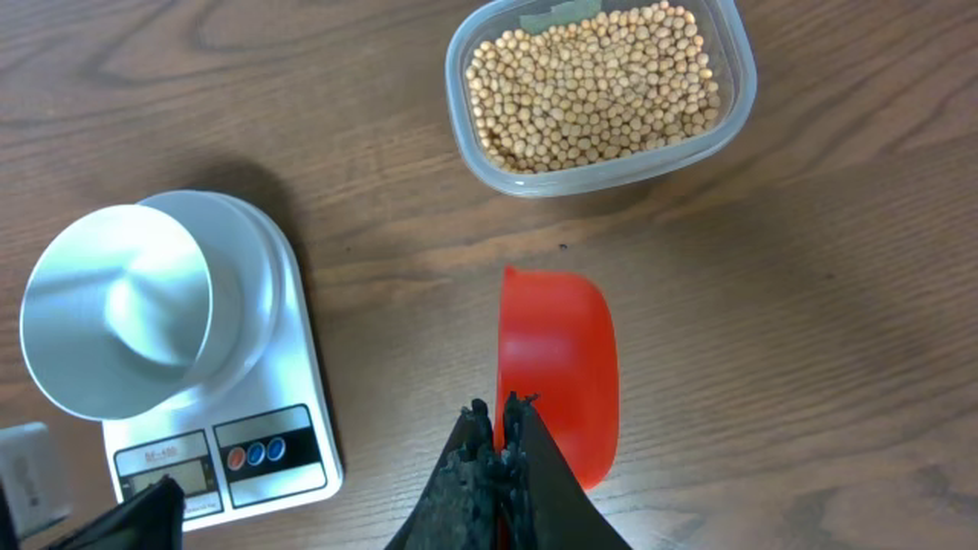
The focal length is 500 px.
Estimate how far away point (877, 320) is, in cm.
29.6
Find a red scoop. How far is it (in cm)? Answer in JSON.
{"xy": [558, 356], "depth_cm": 10.9}
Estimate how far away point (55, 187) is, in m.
0.386
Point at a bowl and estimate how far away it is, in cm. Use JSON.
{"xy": [130, 307], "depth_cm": 31.6}
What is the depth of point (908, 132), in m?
0.310
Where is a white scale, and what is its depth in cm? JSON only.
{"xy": [236, 436], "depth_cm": 31.8}
